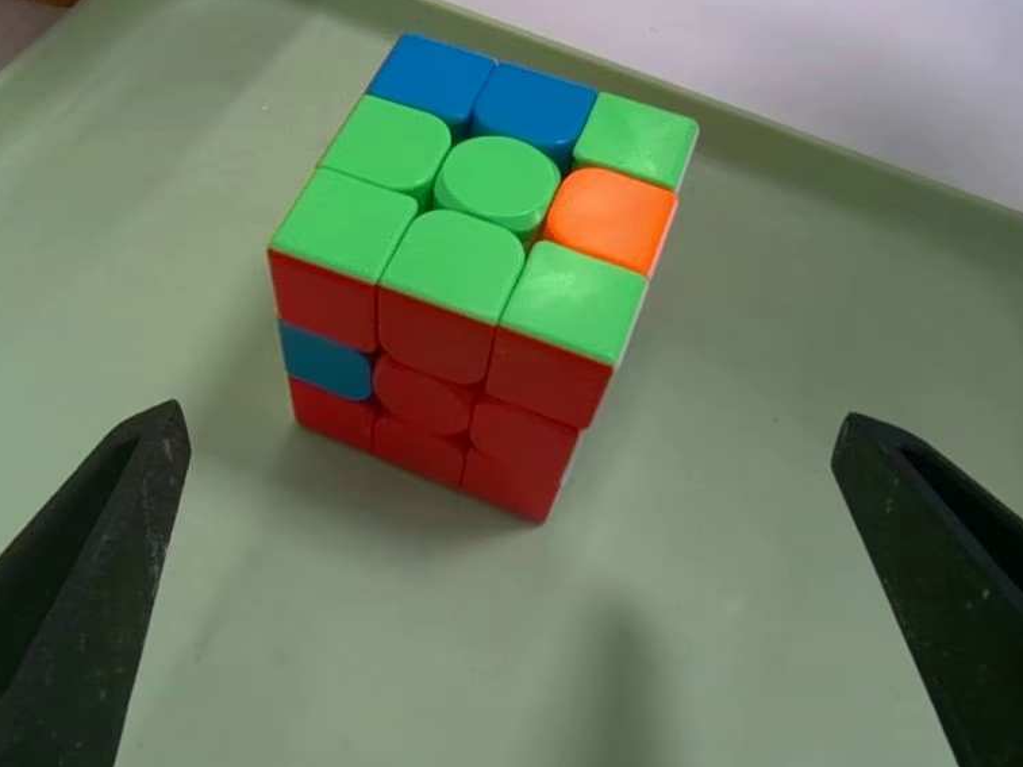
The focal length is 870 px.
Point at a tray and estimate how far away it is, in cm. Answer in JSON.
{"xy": [491, 720], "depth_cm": 15.4}
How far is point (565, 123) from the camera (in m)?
0.145
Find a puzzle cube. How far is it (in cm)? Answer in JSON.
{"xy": [473, 231], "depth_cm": 13.2}
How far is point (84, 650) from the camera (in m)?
0.084
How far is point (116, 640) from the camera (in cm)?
9.2
